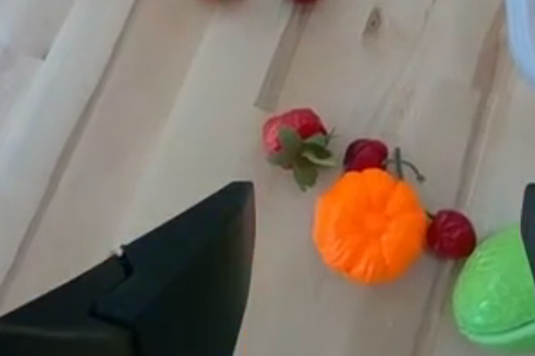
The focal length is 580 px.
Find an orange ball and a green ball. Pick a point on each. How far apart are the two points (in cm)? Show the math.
Orange ball: at (367, 222), depth ≈ 26.0 cm
Green ball: at (503, 299), depth ≈ 24.5 cm
Difference in the image plane ≈ 6.4 cm
Depth difference = 26.0 - 24.5 = 1.5 cm
Straight-line distance = √(difference in the image plane² + depth difference²) = √(6.4² + 1.5²) = 6.6 cm
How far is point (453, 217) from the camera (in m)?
0.278
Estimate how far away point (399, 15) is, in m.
0.328
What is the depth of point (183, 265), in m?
0.071
